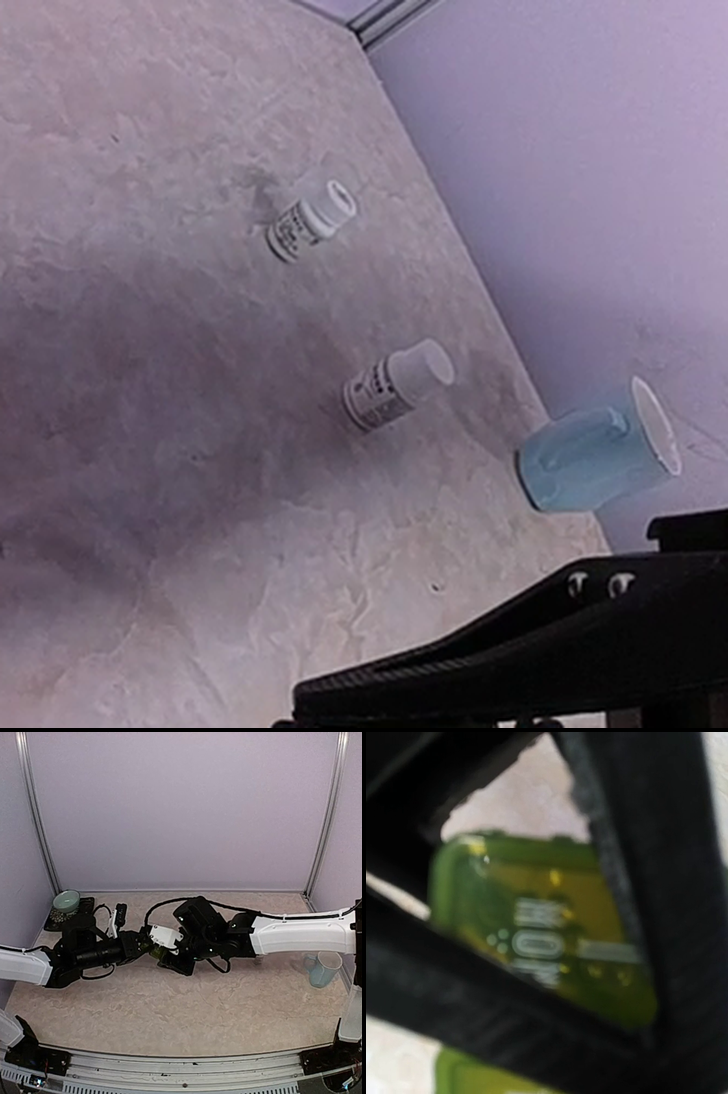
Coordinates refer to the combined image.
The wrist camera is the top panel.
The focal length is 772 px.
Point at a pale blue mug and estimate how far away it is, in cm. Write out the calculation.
Location: (598, 456)
Edges: (575, 412), (616, 496)
Size in pixels = √((616 − 575)² + (496 − 412)²) = 93 px
Real size ≈ 7.1 cm
Distance from the camera = focal length × real size ÷ size in pixels = 772 × 7.1 ÷ 93 = 58.9 cm
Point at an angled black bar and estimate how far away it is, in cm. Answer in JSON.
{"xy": [535, 644], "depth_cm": 11.6}
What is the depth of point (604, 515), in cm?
75.2
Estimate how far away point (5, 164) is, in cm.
30.4
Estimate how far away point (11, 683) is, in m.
0.213
